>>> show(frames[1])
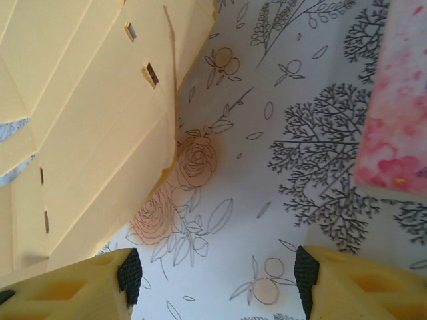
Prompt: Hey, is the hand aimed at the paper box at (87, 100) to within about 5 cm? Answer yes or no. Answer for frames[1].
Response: No

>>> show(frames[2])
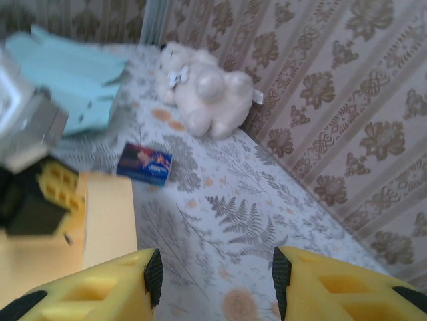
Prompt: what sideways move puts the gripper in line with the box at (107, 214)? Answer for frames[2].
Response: 8.5 cm to the left

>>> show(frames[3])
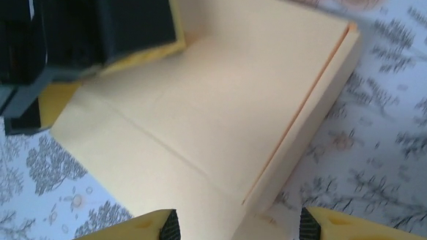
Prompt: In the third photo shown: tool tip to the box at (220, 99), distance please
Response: About 7.2 cm

